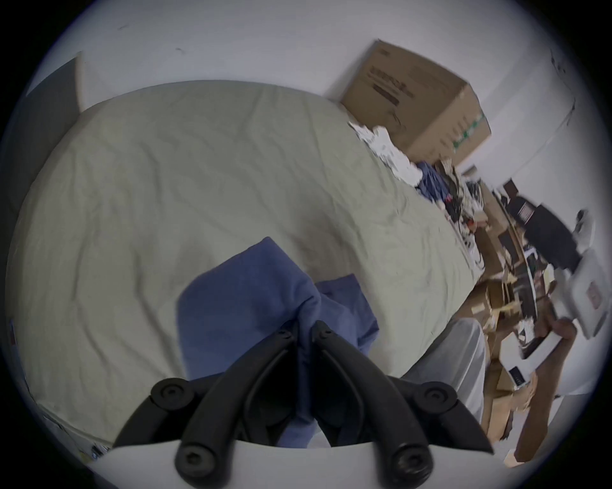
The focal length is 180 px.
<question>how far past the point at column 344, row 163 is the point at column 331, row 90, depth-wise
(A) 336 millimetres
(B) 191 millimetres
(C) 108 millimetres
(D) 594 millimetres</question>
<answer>A</answer>
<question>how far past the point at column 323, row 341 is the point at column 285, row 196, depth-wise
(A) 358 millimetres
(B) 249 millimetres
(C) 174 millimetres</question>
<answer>B</answer>
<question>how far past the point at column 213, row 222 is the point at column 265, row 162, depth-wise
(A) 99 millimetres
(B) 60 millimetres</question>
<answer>A</answer>
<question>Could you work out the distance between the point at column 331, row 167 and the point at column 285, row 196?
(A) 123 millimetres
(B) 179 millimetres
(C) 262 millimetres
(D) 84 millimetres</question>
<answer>B</answer>
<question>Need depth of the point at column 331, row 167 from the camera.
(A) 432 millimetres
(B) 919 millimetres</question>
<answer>A</answer>
